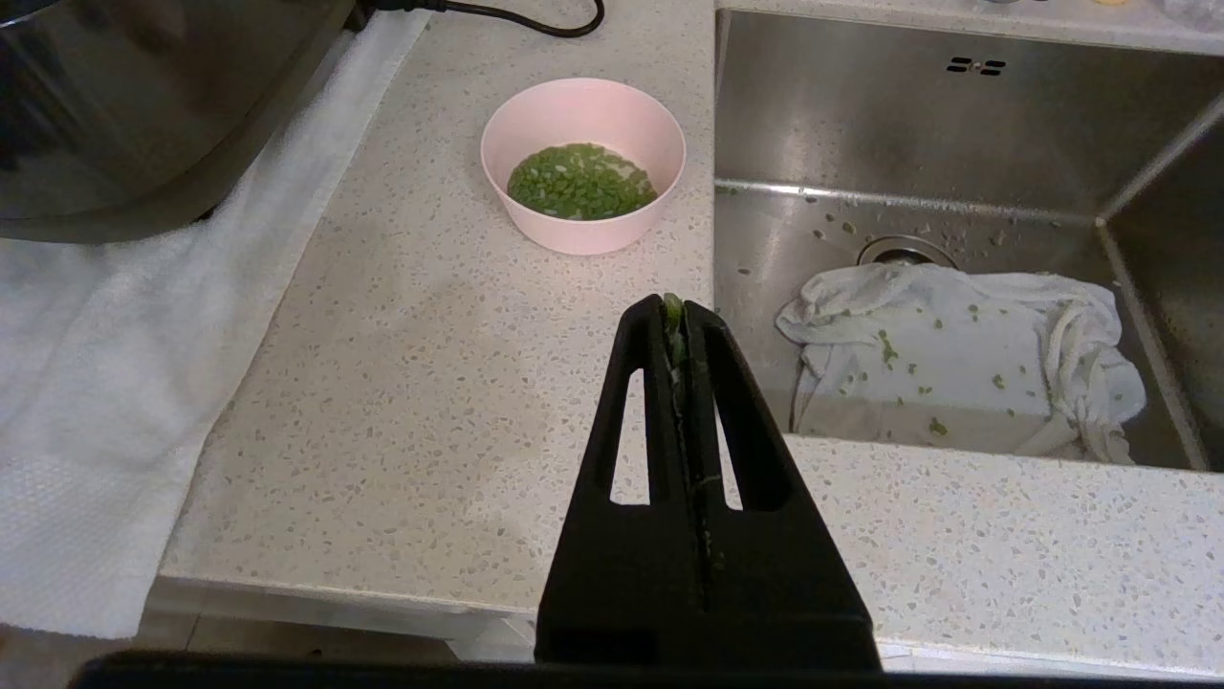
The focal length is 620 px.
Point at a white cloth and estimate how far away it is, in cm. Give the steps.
Location: (958, 360)
Edge pixels: (798, 343), (1137, 373)
Size in the image = sqrt((1137 - 798)**2 + (373 - 343)**2) = 340 px
Physical size ~ 30.2 cm
Depth = focal length * physical size / size in the image = 620 * 30.2 / 340 = 55.1 cm
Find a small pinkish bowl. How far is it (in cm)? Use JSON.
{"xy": [571, 111], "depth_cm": 39.0}
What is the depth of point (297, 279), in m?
0.35
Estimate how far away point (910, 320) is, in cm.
56.3
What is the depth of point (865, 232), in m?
0.63
